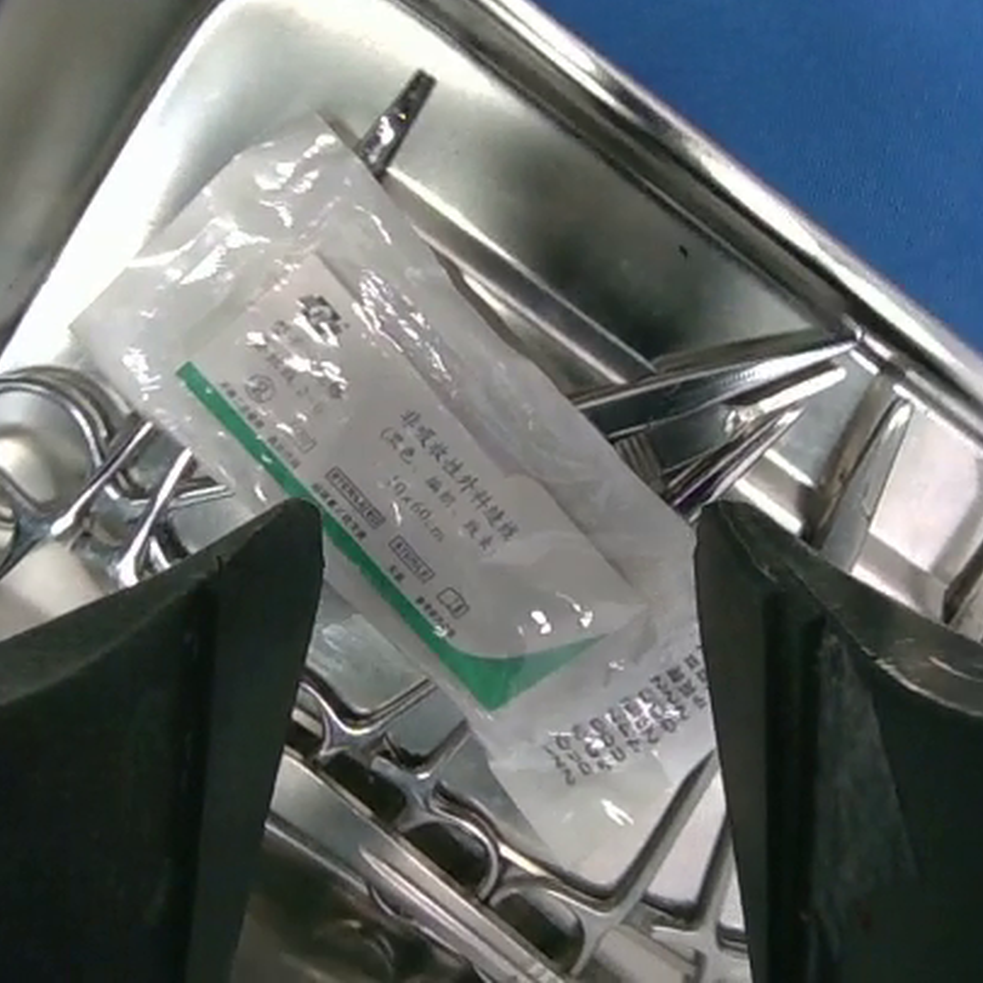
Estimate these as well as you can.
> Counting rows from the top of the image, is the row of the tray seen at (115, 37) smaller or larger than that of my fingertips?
Smaller
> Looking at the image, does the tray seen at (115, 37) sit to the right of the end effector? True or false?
False
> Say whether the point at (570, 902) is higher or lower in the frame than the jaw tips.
Lower
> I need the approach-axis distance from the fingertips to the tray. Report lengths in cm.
4.6
